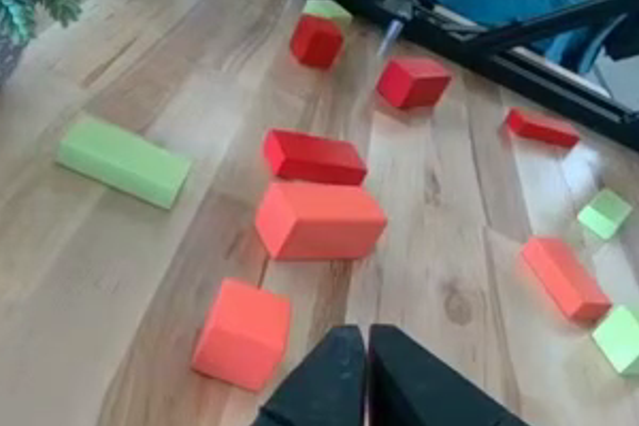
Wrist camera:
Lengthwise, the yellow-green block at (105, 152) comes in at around 2.3 in.
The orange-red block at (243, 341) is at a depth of 10.5 in.
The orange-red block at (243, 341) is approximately 1.3 in in width.
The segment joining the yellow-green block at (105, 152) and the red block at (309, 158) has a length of 5.1 in.
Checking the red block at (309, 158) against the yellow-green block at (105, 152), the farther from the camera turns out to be the red block.
